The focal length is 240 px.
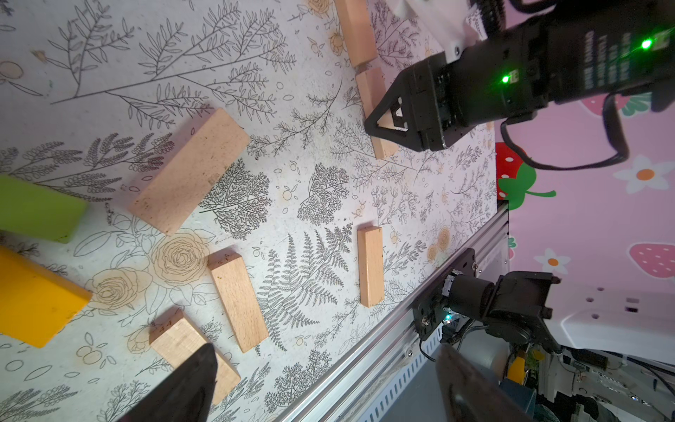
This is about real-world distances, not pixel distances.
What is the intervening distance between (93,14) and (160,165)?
0.084m

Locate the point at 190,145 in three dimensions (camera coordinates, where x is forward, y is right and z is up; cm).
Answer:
(16.0, -9.4, 4.7)

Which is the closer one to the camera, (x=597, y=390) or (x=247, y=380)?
(x=247, y=380)

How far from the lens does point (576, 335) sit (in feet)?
0.903

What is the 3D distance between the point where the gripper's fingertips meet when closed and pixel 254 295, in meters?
0.120

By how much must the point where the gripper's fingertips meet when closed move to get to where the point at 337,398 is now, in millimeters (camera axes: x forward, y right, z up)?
(191, 11, -154)

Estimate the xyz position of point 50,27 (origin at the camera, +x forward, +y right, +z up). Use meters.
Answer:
(0.128, -0.151, 0.098)

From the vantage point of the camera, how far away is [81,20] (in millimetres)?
134

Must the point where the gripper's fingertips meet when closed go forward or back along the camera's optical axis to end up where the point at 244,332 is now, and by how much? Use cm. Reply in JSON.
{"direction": "forward", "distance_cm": 9.9}

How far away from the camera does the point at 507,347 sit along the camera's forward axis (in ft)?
2.184

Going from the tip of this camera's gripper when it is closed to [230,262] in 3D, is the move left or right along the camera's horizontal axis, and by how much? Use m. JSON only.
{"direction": "left", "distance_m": 0.076}

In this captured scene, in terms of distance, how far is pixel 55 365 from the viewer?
0.463ft

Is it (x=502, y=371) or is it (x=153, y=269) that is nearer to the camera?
(x=153, y=269)

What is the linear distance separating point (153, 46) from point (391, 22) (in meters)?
0.254

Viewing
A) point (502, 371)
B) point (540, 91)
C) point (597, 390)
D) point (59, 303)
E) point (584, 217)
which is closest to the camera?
point (59, 303)

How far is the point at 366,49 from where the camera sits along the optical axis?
0.809 ft

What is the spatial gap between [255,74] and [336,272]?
0.197 metres

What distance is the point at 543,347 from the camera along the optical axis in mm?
317

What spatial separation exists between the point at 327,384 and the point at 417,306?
0.560ft

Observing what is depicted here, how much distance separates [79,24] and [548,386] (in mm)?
1482

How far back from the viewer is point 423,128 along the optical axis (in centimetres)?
19.7

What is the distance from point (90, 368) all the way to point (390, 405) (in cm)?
36.0

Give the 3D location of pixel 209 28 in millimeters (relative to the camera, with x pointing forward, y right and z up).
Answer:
(172, -87, 130)

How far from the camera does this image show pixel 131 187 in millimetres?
155

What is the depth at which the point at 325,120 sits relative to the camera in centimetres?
23.9

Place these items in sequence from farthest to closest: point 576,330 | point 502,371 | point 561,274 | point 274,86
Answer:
point 502,371
point 561,274
point 576,330
point 274,86

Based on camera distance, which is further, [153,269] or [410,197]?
[410,197]
